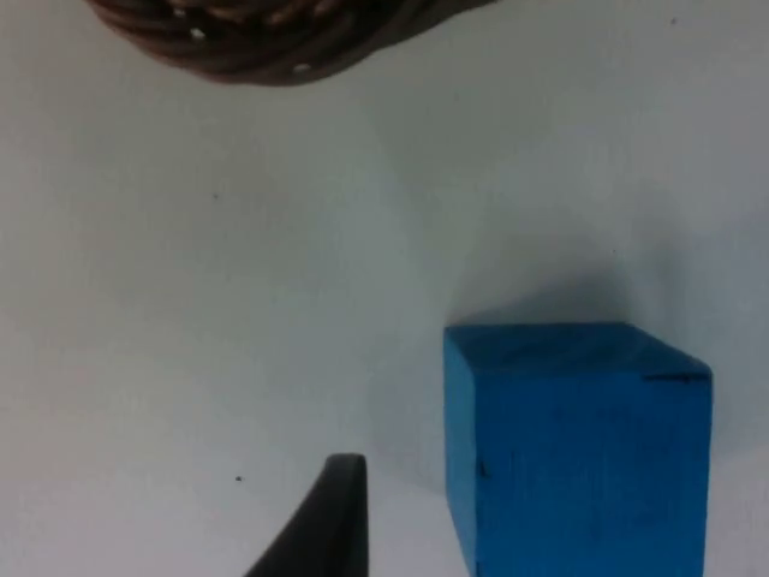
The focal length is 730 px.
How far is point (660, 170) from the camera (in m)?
0.192
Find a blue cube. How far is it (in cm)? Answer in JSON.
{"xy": [578, 447], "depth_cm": 15.1}
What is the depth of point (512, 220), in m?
0.193
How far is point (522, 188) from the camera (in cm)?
19.2
